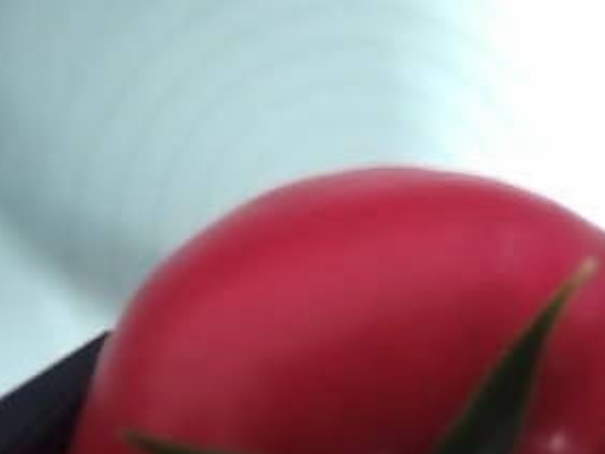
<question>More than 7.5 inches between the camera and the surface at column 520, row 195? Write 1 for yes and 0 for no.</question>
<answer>0</answer>
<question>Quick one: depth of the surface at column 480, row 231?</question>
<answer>3.5 inches</answer>
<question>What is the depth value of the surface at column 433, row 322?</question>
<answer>3.3 inches</answer>
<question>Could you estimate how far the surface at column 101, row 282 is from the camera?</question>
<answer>7.0 inches</answer>
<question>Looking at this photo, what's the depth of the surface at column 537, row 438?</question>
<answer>3.2 inches</answer>
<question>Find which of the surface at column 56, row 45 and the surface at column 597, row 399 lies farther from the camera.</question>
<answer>the surface at column 56, row 45</answer>
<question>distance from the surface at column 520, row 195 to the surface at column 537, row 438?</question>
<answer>1.0 inches</answer>
